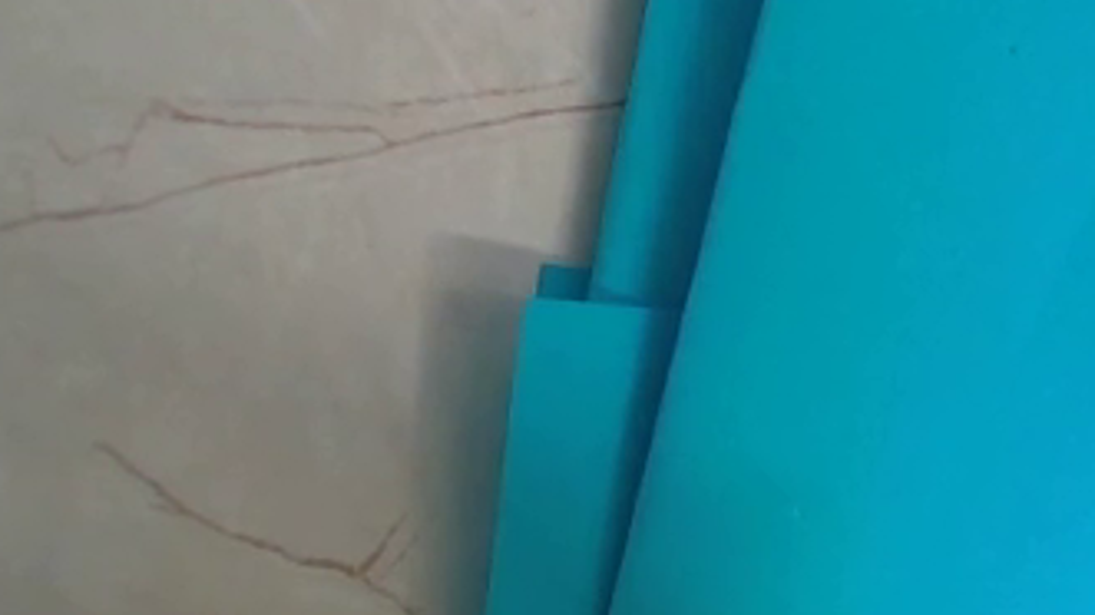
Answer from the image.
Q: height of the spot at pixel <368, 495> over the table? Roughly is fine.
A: 0.00 meters.
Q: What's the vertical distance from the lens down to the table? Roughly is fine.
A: 0.07 meters.
